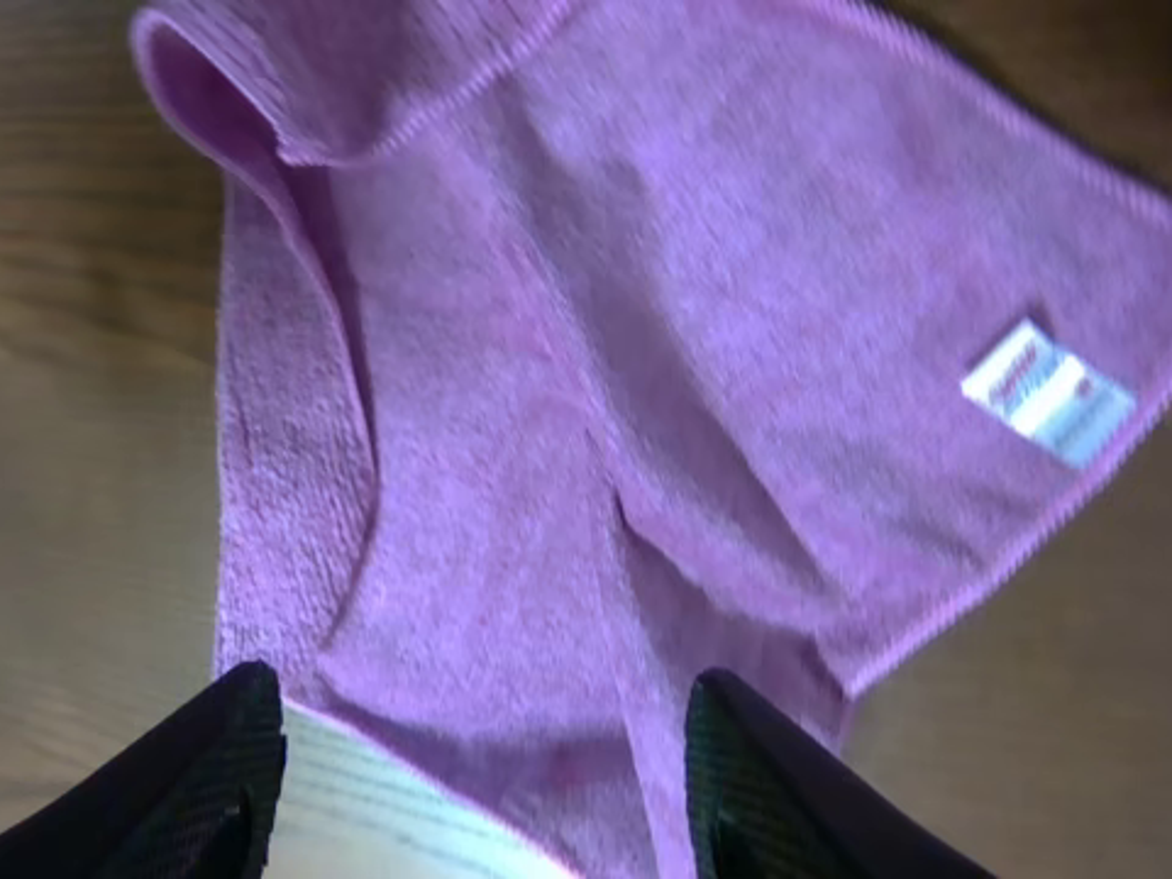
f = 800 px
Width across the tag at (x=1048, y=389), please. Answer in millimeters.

22 mm

